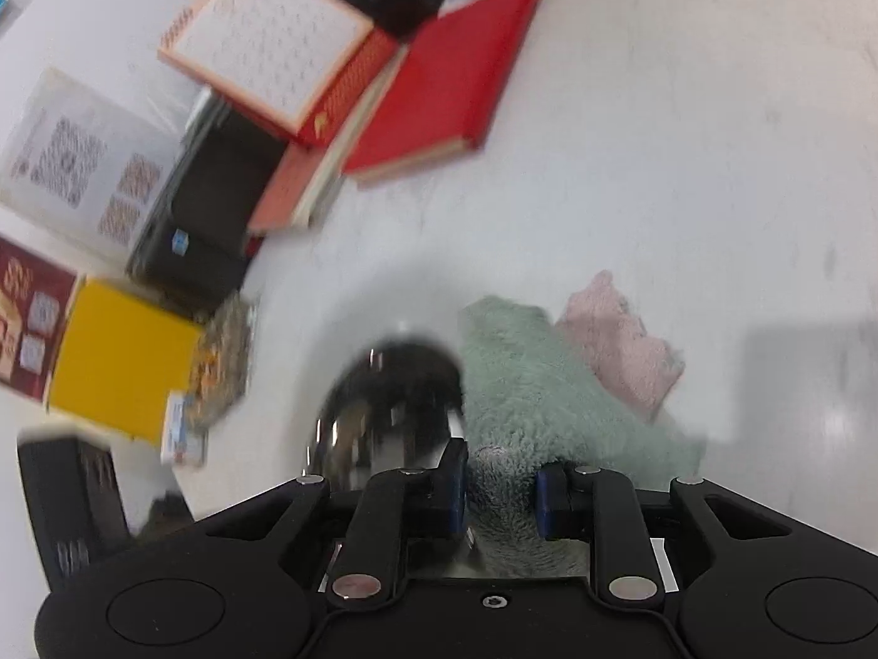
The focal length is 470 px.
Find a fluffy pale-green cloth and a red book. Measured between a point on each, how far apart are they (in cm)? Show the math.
Fluffy pale-green cloth: at (536, 406), depth ≈ 12.4 cm
Red book: at (439, 107), depth ≈ 37.0 cm
Difference in the image plane ≈ 22.5 cm
Depth difference = 37.0 − 12.4 = 24.6 cm
Distance = √(difference in the image plane² + depth difference²) = √(22.5² + 24.6²) = 33.3 cm
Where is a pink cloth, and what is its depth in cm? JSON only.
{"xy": [634, 364], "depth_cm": 20.3}
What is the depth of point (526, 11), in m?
0.372
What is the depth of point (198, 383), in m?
0.507
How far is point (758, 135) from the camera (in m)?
0.200
